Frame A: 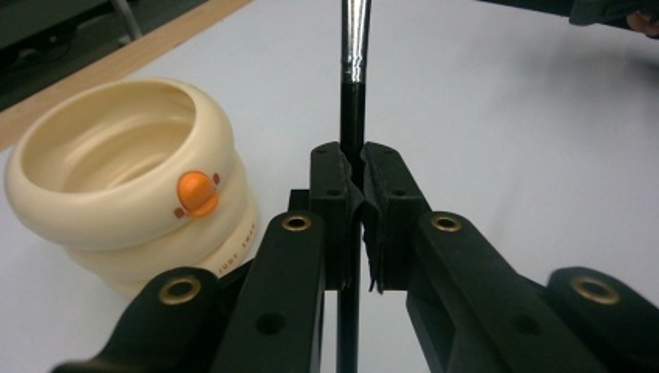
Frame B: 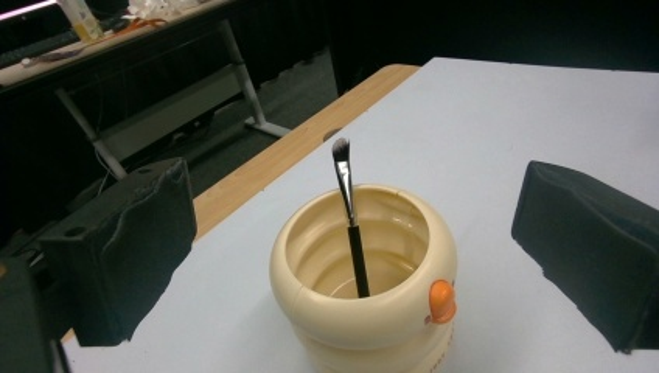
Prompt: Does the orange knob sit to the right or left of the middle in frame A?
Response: left

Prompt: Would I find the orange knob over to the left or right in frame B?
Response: right

